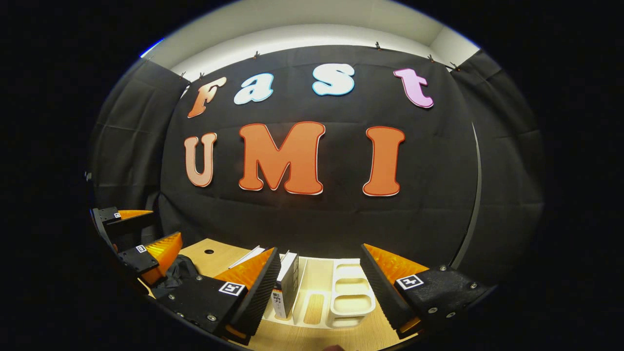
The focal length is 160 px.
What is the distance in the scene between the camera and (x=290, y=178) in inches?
23.52

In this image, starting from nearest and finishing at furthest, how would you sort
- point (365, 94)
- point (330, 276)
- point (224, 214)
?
point (330, 276) < point (365, 94) < point (224, 214)

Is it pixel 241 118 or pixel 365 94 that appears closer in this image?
pixel 365 94

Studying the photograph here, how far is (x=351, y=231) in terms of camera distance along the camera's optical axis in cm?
61.7

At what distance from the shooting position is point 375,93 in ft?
1.68

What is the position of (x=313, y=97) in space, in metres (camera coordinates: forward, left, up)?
(0.548, -0.003, 0.374)

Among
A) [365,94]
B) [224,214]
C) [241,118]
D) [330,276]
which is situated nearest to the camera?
[330,276]

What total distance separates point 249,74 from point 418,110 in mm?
827

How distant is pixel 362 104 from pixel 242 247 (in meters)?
0.97

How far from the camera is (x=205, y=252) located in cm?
60.2

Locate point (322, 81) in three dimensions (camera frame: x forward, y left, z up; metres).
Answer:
(0.538, -0.044, 0.471)

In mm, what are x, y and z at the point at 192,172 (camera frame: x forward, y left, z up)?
(672, 653, 49)

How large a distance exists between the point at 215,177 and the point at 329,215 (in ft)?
1.85

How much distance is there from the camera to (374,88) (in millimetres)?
509

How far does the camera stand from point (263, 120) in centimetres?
58.5

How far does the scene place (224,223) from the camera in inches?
27.56

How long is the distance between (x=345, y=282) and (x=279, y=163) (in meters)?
0.51

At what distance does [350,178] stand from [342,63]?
60.6cm

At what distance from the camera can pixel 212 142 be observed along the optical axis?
62.1 cm

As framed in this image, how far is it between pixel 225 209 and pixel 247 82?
0.73 meters

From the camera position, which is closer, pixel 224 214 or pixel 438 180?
pixel 438 180

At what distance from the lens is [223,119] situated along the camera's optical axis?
0.61 metres
